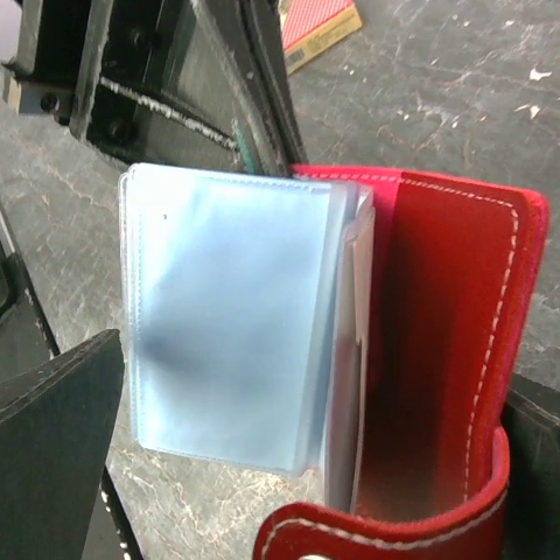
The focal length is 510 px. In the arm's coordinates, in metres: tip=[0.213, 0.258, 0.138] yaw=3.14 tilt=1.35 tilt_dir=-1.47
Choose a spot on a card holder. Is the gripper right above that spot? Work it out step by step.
Card holder: at (233, 245)
Where the gripper would land: (268, 338)
Gap right in the picture ≈ 0.001 m
Gap up in the picture ≈ 0.018 m
Picture right, in the arm's axes = (cos(yaw), sin(yaw)) = (cos(3.14), sin(3.14)) = (-1.000, 0.002)
Picture up, in the arm's axes = (-sin(yaw), cos(yaw)) = (-0.002, -1.000)
Move = gap right × picture right + gap up × picture up = 0.001 × (-1.000, 0.002) + 0.018 × (-0.002, -1.000) = (-0.001, -0.018) m
Goal = tip + move = (0.213, 0.258) + (-0.001, -0.018) = (0.212, 0.240) m
Length of the move = √((-0.001)² + (-0.018)²) = 0.018 m
Lined up (within 0.02 m)? 0.018 < 0.02, so yes
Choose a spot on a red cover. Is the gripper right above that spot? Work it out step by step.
Red cover: at (460, 228)
Where the gripper would land: (268, 338)
Gap right in the picture ≈ 0.058 m
Gap up in the picture ≈ 0.004 m
Picture right, in the arm's axes = (cos(yaw), sin(yaw)) = (cos(3.14), sin(3.14)) = (-1.000, 0.002)
Picture up, in the arm's axes = (-sin(yaw), cos(yaw)) = (-0.002, -1.000)
Move = gap right × picture right + gap up × picture up = 0.058 × (-1.000, 0.002) + 0.004 × (-0.002, -1.000) = (-0.058, -0.004) m
Goal = tip + move = (0.213, 0.258) + (-0.058, -0.004) = (0.155, 0.254) m
Length of the move = √((-0.058)² + (-0.004)²) = 0.058 m
Lined up (within 0.02 m)? 0.058 ≥ 0.02, so no
